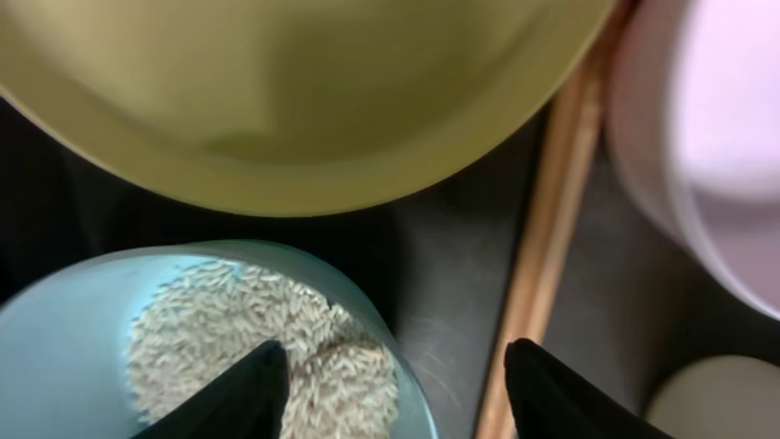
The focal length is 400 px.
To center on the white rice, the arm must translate left.
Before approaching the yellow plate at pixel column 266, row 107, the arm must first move 4.0 cm to the left and 4.9 cm up.
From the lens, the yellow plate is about 12.6 cm away.
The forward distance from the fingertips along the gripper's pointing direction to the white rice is 3.3 cm.
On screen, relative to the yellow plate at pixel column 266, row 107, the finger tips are lower.
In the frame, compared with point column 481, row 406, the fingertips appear higher.
